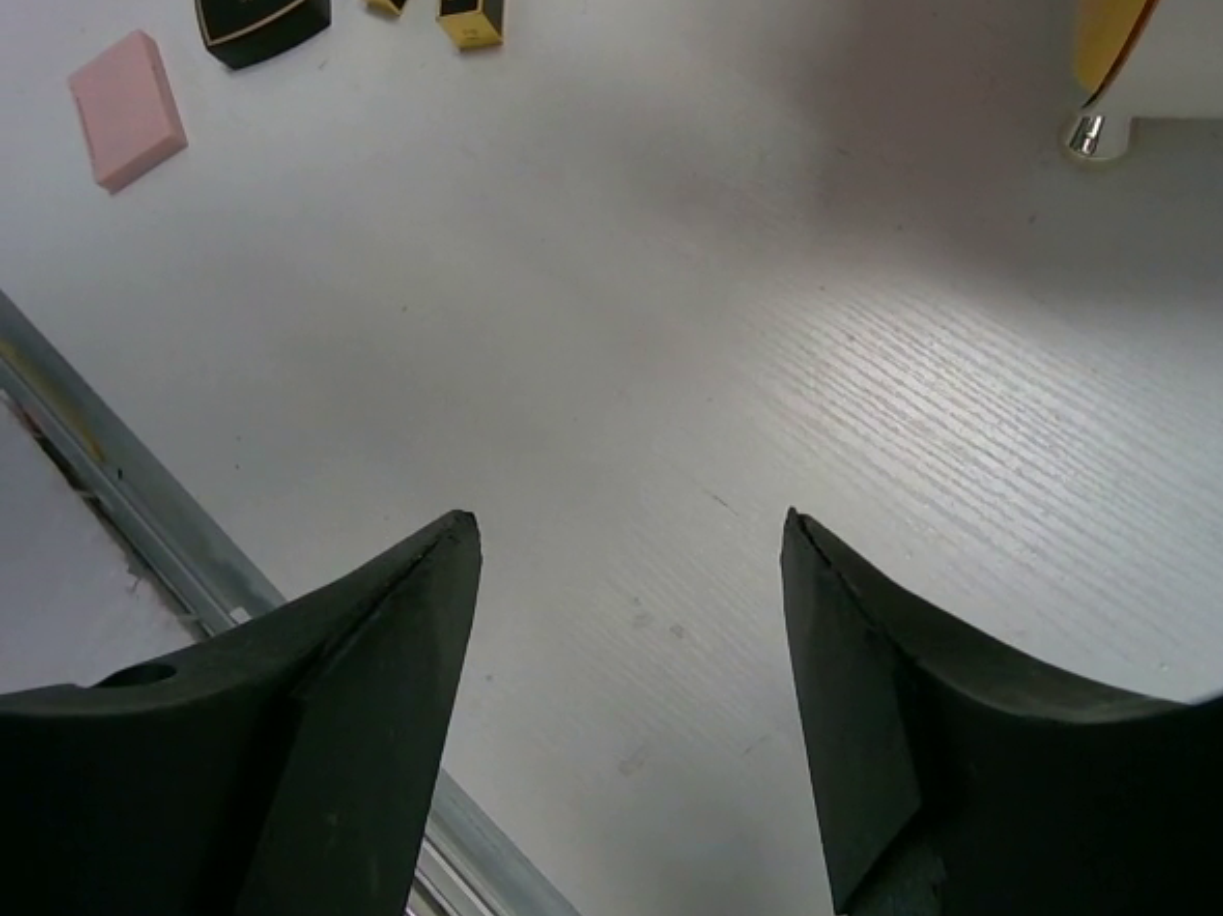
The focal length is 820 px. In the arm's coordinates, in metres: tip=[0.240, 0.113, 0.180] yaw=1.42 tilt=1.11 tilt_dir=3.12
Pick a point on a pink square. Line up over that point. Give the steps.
Pink square: at (121, 88)
Spot straight below the gripper: (757, 575)
Gap right in the picture: about -0.334 m
Gap up in the picture: about 0.256 m
Picture right, in the arm's axes = (cos(yaw), sin(yaw)) = (cos(1.42), sin(1.42)) = (0.150, 0.989)
Picture up, in the arm's axes = (-sin(yaw), cos(yaw)) = (-0.989, 0.150)
Move = gap right * picture right + gap up * picture up = -0.334 * (0.150, 0.989) + 0.256 * (-0.989, 0.150) = (-0.303, -0.292) m
Target = tip + move = (0.240, 0.113) + (-0.303, -0.292) = (-0.063, -0.179) m
Length of the move = sqrt((-0.303)^2 + (-0.292)^2) = 0.421 m
Already lined up (within 0.02 m)? 0.421 >= 0.02, so no
